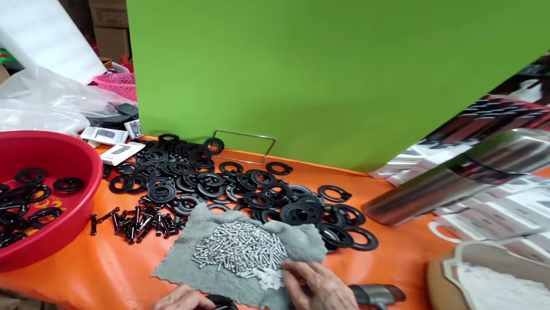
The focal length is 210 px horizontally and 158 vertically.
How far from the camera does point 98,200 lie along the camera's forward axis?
0.310m

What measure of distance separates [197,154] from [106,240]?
0.351 m

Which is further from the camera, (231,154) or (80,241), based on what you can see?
(231,154)

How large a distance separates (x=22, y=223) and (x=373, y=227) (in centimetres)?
66.2

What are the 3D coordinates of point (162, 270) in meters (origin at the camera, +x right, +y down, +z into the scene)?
(-0.145, 0.226, 0.254)

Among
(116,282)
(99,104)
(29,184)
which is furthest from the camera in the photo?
(99,104)

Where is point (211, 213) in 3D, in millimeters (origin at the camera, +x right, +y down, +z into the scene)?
(-96, 133, 355)

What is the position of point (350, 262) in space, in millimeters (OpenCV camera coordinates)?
(116, 232, 414)

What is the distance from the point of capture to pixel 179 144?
1.681 ft

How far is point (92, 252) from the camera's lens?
22.4 cm

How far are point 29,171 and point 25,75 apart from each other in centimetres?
31.3

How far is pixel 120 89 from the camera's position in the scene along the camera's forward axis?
0.611 metres

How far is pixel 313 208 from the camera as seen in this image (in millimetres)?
450

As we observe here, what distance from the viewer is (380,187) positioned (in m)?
0.656

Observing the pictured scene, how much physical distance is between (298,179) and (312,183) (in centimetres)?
3.3

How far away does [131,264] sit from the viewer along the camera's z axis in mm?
239

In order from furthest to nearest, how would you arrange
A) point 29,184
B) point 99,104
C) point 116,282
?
point 99,104
point 29,184
point 116,282

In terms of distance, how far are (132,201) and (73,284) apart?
7.98 inches

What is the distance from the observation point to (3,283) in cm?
13.4

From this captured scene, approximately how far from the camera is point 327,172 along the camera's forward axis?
63.5 centimetres

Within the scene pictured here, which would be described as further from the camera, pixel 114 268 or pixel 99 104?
pixel 99 104

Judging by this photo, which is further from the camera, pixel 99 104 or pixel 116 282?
pixel 99 104

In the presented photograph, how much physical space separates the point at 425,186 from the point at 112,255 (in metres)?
0.531
